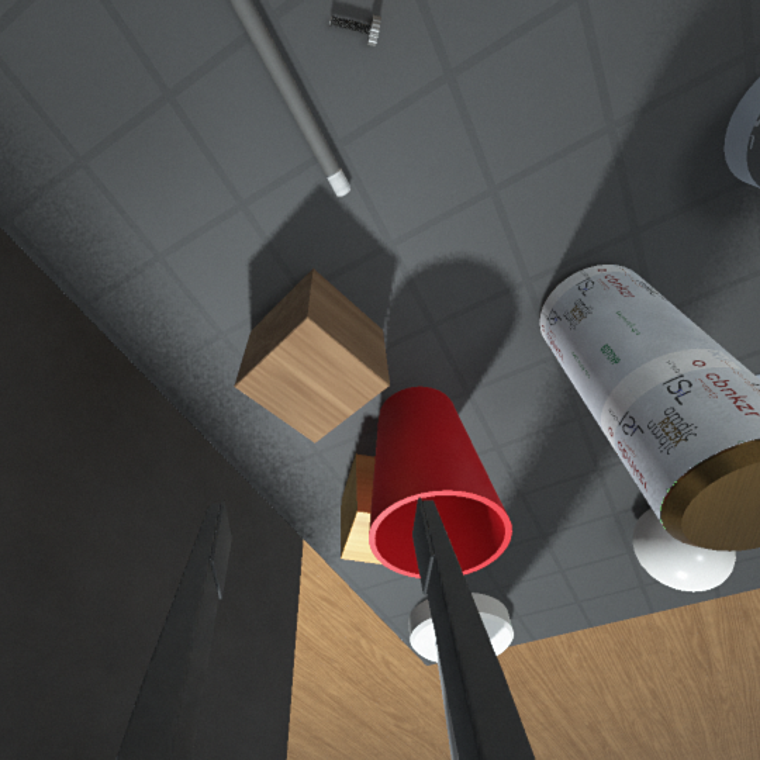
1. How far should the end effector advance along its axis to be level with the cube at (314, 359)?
around 10.6 cm
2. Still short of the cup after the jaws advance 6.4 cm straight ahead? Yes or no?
yes
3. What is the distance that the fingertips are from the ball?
around 30.2 cm
